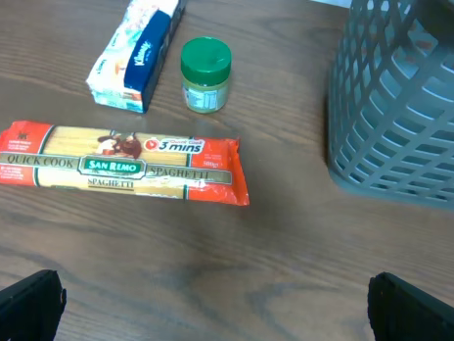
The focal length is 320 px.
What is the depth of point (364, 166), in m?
0.34
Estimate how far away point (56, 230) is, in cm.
37.0
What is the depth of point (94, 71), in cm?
42.0
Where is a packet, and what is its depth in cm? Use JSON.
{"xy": [43, 155], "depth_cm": 38.2}
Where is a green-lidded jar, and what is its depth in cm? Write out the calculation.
Position in the image: (206, 54)
Endpoints: (206, 37), (206, 113)
Apparent size = 113 − 37 = 76 px
True size ≈ 9.9 cm
Depth = focal length × true size / apparent size = 320 × 9.9 / 76 = 41.7 cm
